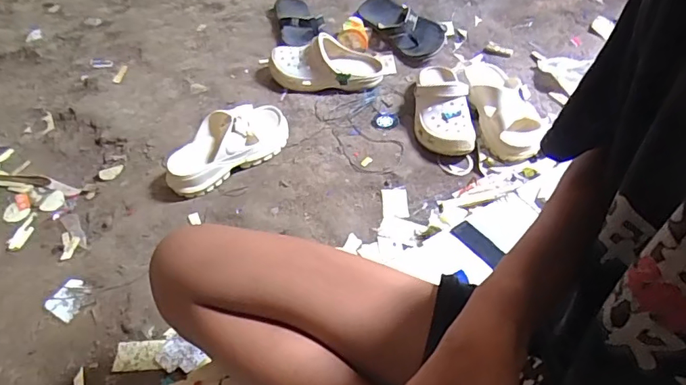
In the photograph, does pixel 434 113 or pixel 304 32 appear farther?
pixel 304 32

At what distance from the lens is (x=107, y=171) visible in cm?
95.6

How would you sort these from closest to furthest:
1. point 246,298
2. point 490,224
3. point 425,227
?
point 246,298, point 490,224, point 425,227

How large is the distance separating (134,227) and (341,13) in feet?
2.391

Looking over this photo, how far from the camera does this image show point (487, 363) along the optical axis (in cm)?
28.9

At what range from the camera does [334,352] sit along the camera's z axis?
0.484 meters

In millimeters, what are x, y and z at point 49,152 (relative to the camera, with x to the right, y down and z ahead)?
(-603, -83, 1021)

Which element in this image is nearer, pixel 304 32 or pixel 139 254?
pixel 139 254

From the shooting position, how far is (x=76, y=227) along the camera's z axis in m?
0.890

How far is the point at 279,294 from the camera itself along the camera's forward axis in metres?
0.500

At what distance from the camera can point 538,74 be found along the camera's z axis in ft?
3.467

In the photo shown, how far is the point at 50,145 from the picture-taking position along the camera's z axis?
1.028m

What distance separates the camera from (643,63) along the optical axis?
297 millimetres

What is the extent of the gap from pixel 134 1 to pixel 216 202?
757 mm

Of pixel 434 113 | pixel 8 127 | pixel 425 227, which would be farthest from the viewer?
pixel 8 127

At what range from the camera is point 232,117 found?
2.869 feet

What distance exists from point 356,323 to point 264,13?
975 mm

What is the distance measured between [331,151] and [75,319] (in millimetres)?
503

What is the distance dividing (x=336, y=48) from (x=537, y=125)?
0.441 metres

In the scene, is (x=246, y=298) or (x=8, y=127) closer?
(x=246, y=298)

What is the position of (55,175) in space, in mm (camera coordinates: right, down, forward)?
(-571, -34, 988)

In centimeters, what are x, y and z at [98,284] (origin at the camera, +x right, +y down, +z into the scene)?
(-38.4, 14.5, 77.9)

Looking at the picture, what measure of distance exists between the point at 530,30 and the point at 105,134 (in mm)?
953
